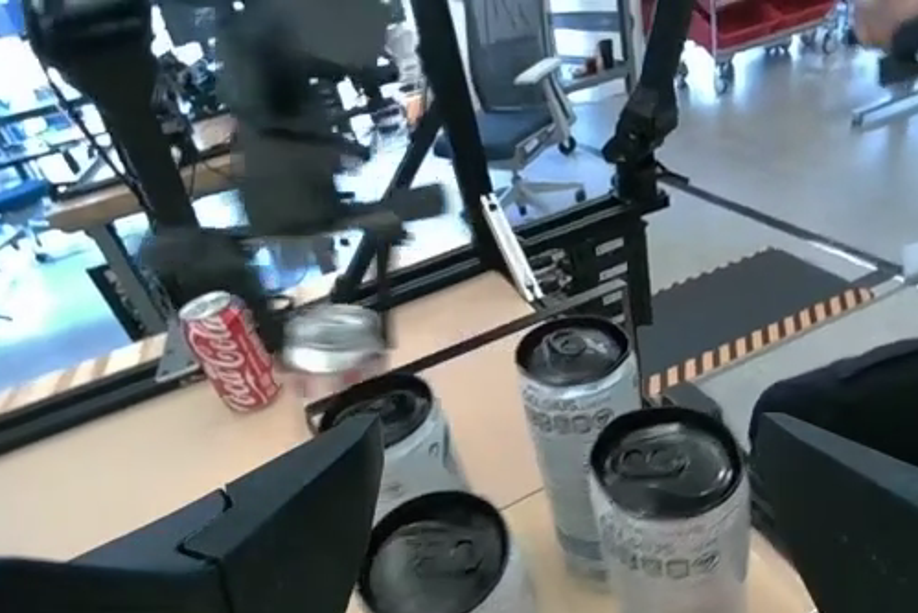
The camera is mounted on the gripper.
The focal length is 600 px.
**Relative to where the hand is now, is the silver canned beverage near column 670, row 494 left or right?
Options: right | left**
right

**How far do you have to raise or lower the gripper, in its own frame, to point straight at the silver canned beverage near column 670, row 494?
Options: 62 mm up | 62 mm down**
62 mm down

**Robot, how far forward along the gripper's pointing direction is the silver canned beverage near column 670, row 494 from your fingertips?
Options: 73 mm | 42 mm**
73 mm

